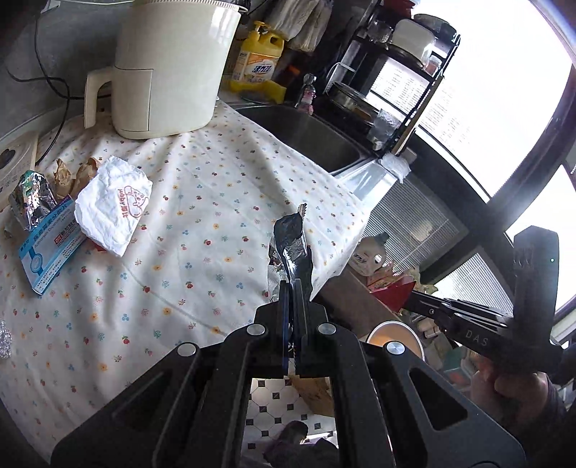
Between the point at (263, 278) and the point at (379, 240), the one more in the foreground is the point at (263, 278).
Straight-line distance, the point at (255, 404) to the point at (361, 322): 29.2in.
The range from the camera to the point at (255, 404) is 31.9in.
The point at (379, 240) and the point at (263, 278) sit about 32.3in from each other.
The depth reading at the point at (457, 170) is 26.5in.
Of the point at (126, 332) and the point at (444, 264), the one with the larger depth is the point at (444, 264).
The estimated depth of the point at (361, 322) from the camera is 45.2in.
